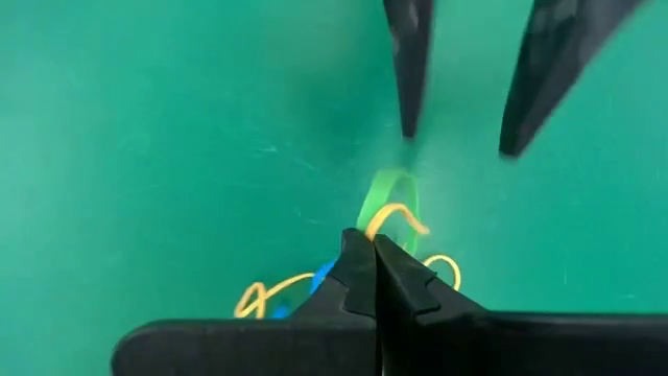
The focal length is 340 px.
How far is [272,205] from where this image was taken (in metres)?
0.212

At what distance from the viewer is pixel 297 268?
208mm

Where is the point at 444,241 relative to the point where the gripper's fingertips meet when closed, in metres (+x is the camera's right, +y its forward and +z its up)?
(0.055, 0.105, -0.015)

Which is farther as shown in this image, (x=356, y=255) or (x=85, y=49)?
(x=85, y=49)

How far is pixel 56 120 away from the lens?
0.697 feet

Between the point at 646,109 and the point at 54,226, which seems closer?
the point at 54,226

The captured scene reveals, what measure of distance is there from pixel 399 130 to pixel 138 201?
0.170 meters

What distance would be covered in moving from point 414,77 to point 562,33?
0.051 m

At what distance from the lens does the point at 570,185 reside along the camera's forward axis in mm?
222

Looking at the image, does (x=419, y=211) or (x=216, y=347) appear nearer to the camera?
(x=216, y=347)

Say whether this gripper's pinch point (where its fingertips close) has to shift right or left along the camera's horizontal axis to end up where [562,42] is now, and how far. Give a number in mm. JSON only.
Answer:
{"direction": "right", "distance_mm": 64}

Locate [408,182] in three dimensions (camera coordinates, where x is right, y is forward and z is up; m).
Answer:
(0.044, 0.217, 0.004)

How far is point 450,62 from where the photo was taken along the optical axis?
0.227 metres

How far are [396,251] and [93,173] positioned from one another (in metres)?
0.208

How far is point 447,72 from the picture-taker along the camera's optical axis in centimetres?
22.6

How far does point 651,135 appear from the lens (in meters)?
0.228

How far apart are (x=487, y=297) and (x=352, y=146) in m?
0.127

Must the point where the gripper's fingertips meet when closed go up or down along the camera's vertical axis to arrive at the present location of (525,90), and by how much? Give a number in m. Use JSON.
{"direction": "up", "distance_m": 0.056}

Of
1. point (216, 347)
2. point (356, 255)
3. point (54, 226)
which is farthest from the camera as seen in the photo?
point (54, 226)

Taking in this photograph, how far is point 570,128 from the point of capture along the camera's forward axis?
22.6 cm

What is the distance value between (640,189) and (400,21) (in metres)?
0.217

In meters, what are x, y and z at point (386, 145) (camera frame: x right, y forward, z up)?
(0.031, 0.219, 0.027)

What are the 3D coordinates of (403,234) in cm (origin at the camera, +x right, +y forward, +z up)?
(4.0, 21.4, -2.9)

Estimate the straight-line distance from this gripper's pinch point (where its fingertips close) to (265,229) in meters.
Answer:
0.116

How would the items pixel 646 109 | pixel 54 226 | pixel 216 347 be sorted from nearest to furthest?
pixel 216 347
pixel 54 226
pixel 646 109

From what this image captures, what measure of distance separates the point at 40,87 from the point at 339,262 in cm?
24.6

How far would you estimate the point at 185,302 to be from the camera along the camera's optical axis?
0.667 feet
